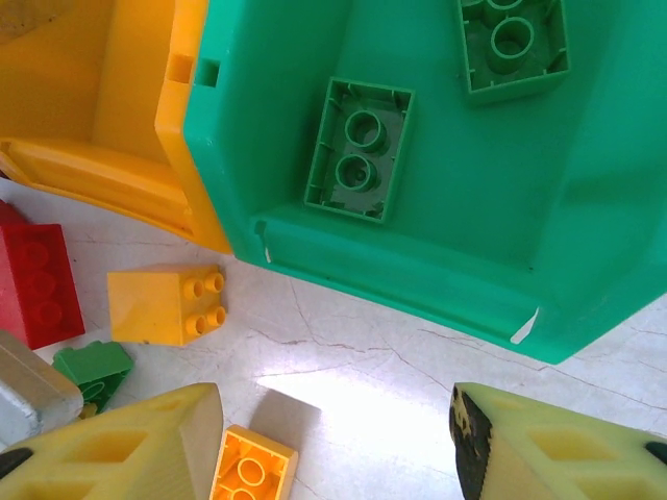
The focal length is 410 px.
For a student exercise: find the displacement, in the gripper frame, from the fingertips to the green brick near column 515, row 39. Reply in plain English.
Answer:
My fingers reach the green brick near column 515, row 39 once I move 6.4 cm right, 7.7 cm up and 9.4 cm forward.
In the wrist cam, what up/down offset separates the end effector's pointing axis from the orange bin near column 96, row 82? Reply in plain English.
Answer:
Seen from the wrist camera, the orange bin sits off the gripper axis vertically, at 5.9 cm up.
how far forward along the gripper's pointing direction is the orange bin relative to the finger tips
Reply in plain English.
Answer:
The forward offset of the orange bin from the gripper's fingertips along the approach axis is 15.2 cm.
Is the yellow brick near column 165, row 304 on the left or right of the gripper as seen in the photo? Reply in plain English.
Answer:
To line up with the yellow brick near column 165, row 304, the gripper must shift left.
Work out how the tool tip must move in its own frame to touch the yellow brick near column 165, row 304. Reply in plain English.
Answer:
In gripper coordinates, the offset from the fingertips to the yellow brick near column 165, row 304 is 7.2 cm left, 2.5 cm down and 7.8 cm forward.
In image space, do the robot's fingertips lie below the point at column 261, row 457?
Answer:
No.
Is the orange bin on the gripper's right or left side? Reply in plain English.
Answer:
To grasp the orange bin, the jaws have to slide left.
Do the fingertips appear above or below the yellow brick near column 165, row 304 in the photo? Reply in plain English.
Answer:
The fingertips appear below the yellow brick near column 165, row 304 in the photo.
